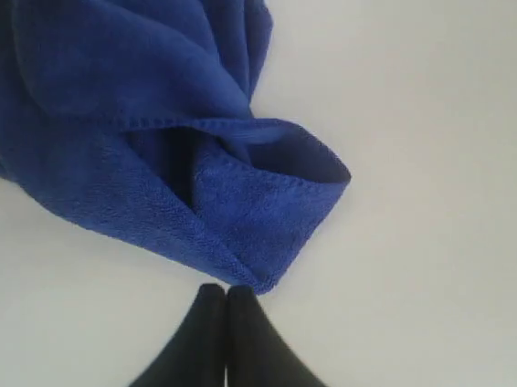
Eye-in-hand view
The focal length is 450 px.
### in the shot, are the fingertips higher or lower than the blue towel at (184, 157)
In the shot, the fingertips appear lower than the blue towel at (184, 157).

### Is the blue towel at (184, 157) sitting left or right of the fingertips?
I'd say left.

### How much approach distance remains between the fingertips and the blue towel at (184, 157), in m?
0.126 m along the approach axis.

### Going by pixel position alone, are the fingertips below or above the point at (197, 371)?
In the image, the fingertips are above the point at (197, 371).

